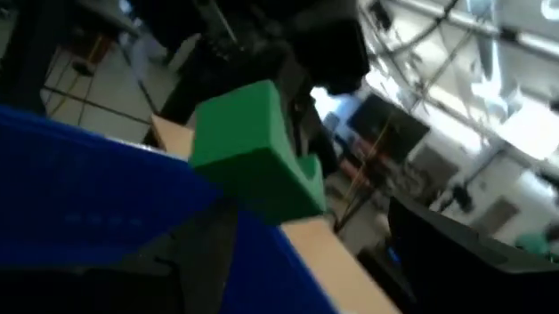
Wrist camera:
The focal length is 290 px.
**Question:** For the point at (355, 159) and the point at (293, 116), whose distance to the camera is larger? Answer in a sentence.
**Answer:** Between the point at (355, 159) and the point at (293, 116), the one lying at greater depth is the point at (355, 159).

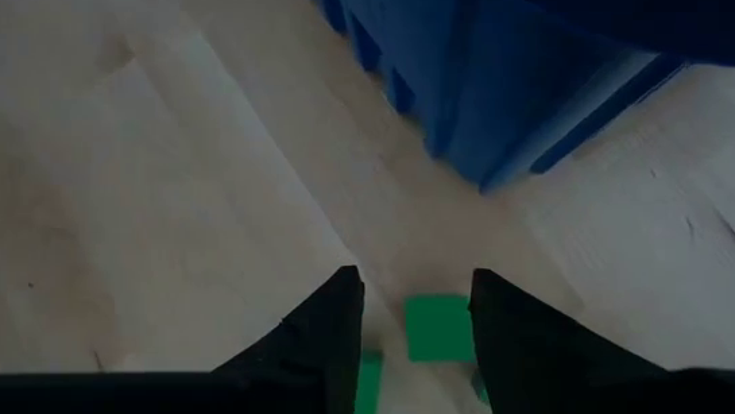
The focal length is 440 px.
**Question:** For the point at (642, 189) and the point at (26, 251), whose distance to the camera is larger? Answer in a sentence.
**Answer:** Between the point at (642, 189) and the point at (26, 251), the one lying at greater depth is the point at (26, 251).

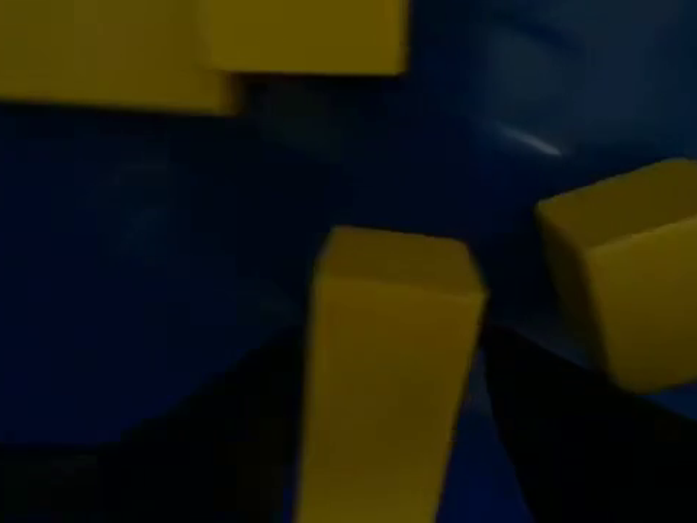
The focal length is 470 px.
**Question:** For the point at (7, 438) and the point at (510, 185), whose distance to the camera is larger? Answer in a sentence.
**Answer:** Between the point at (7, 438) and the point at (510, 185), the one lying at greater depth is the point at (7, 438).

